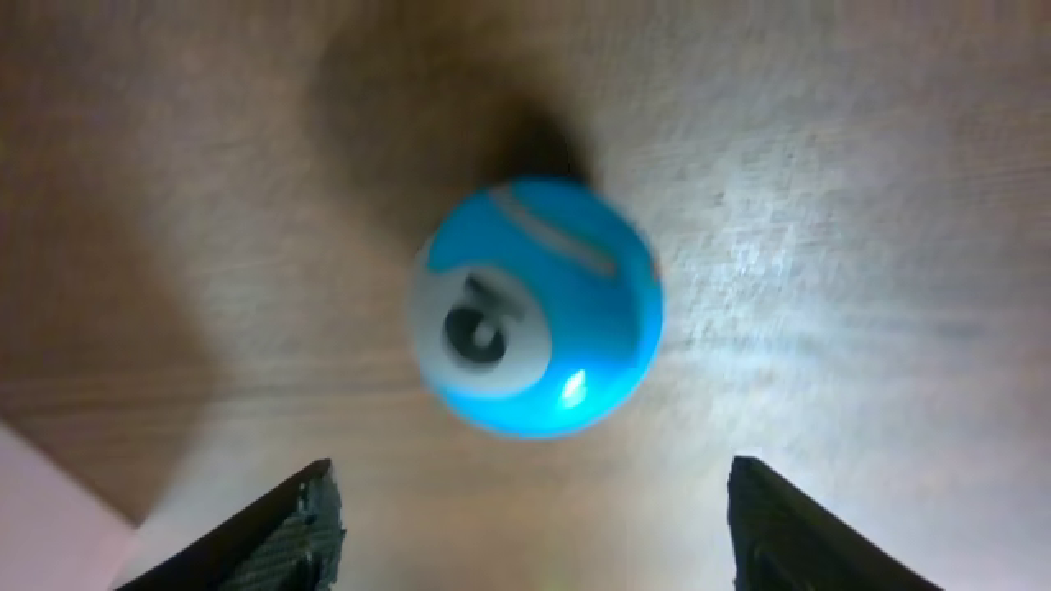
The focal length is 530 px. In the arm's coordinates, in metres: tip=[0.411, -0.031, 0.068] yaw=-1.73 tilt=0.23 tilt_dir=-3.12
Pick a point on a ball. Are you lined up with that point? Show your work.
Ball: at (537, 307)
Going straight down, the gripper lands at: (516, 409)
Offset right in the image ≈ 0.005 m
Offset up in the image ≈ 0.021 m
Image right, in the arm's axes = (cos(yaw), sin(yaw)) = (cos(-1.73), sin(-1.73)) = (-0.159, -0.987)
Image up, in the arm's axes = (-sin(yaw), cos(yaw)) = (0.987, -0.159)
Move = offset right × image right + offset up × image up = 0.005 × (-0.159, -0.987) + 0.021 × (0.987, -0.159) = (0.020, -0.008) m
Goal = tip + move = (0.411, -0.031) + (0.020, -0.008) = (0.431, -0.039) m
Distance to move = √(0.020² + (-0.008)²) = 0.022 m
Lined up (within 0.02 m)? 0.022 ≥ 0.02, so no
